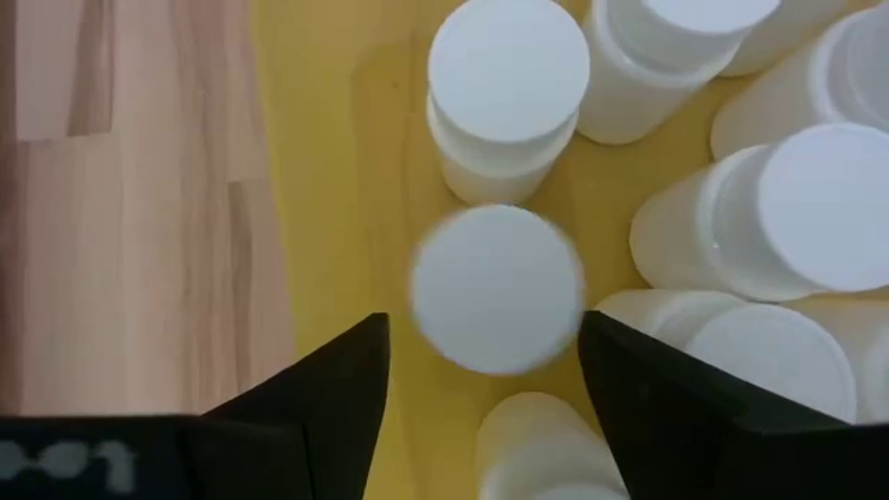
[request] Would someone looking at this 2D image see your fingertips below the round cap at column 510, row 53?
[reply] yes
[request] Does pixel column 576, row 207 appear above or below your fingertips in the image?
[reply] above
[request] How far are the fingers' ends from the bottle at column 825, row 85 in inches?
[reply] around 4.1 inches
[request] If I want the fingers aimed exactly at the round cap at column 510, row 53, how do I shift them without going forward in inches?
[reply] right 0.1 inches; up 2.5 inches
